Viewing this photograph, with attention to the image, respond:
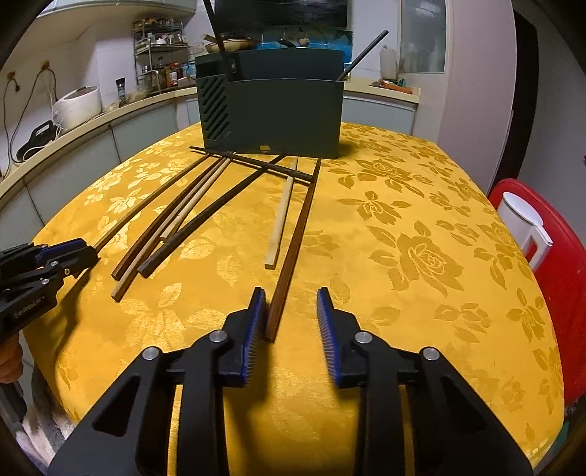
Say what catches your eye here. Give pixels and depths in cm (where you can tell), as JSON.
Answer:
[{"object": "red chair", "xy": [556, 256]}, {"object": "reddish-brown chopstick", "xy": [293, 252], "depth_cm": 15.9}]

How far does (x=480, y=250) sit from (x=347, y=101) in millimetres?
890

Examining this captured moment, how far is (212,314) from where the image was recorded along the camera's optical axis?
12.1 centimetres

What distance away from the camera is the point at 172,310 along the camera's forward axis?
120 millimetres

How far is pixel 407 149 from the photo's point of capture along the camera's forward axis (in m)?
0.37

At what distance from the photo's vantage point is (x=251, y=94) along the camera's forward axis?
0.25m

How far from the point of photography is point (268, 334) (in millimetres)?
112

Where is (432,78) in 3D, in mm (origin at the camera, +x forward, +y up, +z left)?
(553, 607, -533)

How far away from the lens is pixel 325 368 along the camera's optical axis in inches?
3.88

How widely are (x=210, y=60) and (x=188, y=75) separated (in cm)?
133.2

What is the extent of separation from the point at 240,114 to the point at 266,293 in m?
0.26

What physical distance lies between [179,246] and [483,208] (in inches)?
14.22

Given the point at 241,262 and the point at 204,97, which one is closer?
the point at 241,262

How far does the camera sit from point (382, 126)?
84.7 centimetres

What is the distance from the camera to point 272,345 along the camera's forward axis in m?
0.11

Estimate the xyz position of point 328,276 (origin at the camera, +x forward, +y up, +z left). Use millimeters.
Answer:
(145, -23, -25)

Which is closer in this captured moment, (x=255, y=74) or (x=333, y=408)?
(x=333, y=408)

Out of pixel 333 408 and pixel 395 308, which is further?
pixel 395 308
